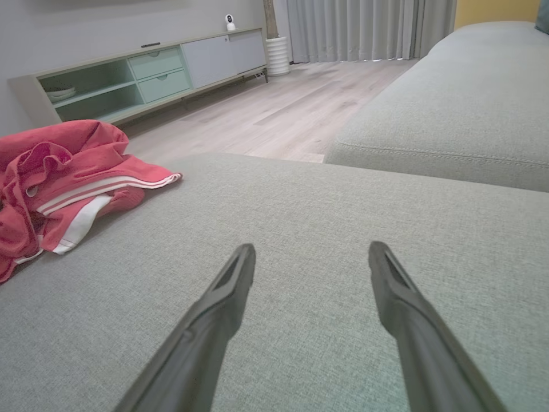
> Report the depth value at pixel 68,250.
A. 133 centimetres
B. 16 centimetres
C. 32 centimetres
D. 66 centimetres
C
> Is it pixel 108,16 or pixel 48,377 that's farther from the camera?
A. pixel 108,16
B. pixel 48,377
A
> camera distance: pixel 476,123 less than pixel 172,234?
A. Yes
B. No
B
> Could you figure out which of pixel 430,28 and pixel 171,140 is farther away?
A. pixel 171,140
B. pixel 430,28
B
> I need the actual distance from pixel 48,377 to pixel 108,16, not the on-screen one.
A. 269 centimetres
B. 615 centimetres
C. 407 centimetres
A
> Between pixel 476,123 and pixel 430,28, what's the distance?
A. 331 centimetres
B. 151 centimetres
A
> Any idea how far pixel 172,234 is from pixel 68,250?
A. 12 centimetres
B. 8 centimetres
A
